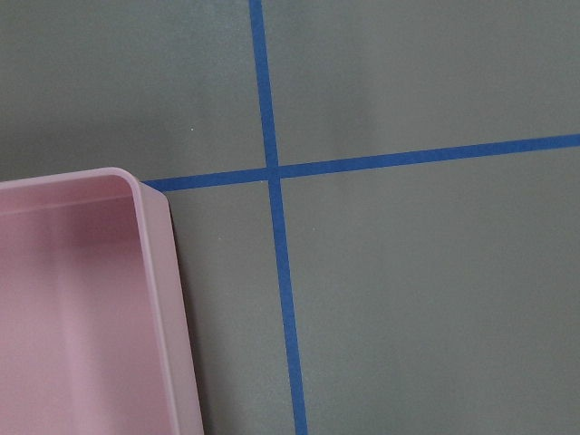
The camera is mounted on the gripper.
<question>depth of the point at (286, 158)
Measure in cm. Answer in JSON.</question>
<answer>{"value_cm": 34}</answer>
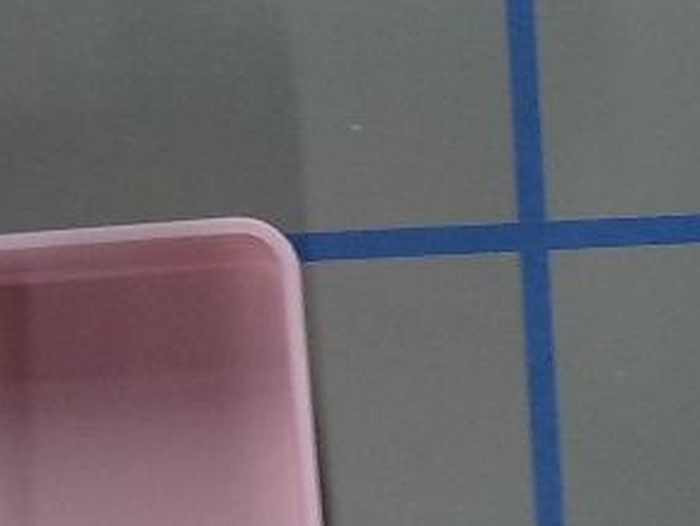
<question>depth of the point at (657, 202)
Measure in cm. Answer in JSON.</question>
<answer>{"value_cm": 39}</answer>
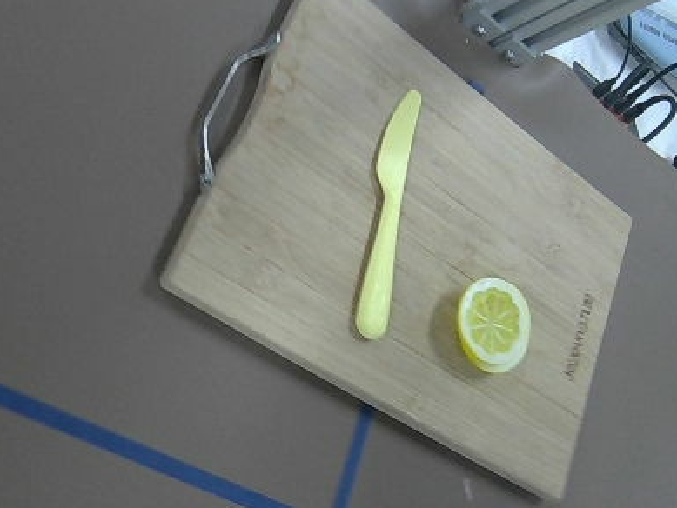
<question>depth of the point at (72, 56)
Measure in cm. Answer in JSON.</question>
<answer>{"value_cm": 45}</answer>
